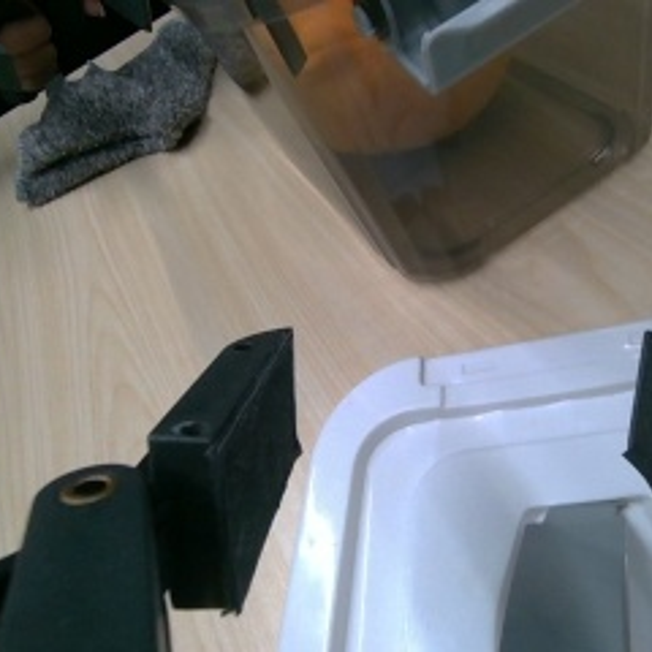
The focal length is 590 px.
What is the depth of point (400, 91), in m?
0.17
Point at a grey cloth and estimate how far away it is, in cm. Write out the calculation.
Position in the image: (120, 115)
Edges: (87, 71), (132, 158)
Apparent size = sqrt((132 - 87)^2 + (158 - 71)^2) = 98 px
Physical size ≈ 6.1 cm
Depth = focal length * physical size / apparent size = 590 * 6.1 / 98 = 36.7 cm
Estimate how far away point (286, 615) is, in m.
0.16
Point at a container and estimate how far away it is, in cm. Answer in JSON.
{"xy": [468, 107], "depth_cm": 18.1}
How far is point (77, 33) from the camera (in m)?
0.47
